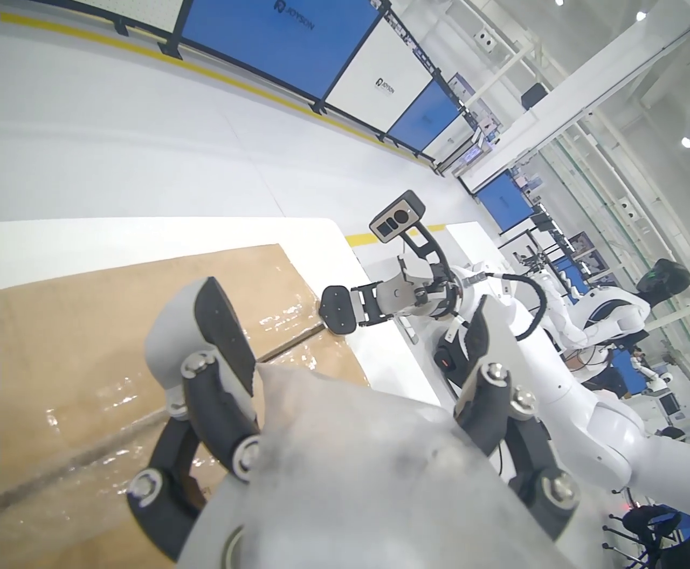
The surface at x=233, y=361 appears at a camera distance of 9 centimeters.
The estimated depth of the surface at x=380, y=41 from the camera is 246 centimeters.
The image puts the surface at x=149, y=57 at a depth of 151 centimeters.
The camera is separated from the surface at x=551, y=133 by 498 centimeters.
